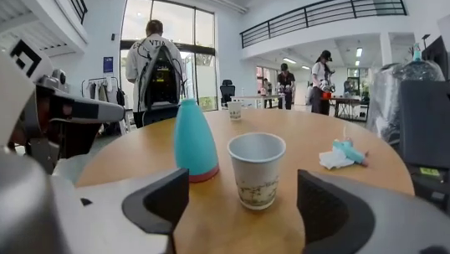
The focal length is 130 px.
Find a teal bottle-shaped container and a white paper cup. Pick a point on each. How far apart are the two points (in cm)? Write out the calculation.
Teal bottle-shaped container: at (195, 141), depth ≈ 19.4 cm
White paper cup: at (256, 171), depth ≈ 12.0 cm
Difference in the image plane ≈ 9.0 cm
Depth difference = 19.4 − 12.0 = 7.4 cm
Straight-line distance = √(difference in the image plane² + depth difference²) = √(9.0² + 7.4²) = 11.7 cm
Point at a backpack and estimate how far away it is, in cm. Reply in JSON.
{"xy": [155, 80], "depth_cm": 82.3}
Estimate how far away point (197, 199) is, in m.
0.160
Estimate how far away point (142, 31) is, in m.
3.133
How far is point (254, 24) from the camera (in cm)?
474.2
